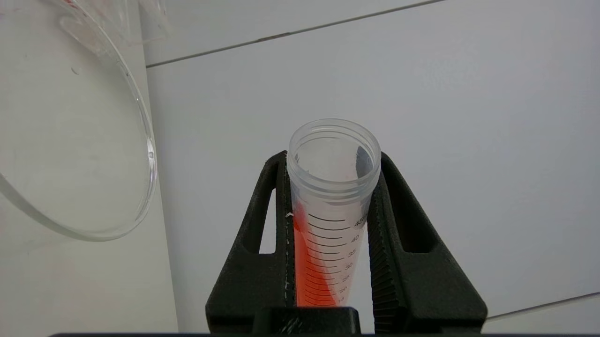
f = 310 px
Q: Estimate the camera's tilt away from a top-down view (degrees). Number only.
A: 90
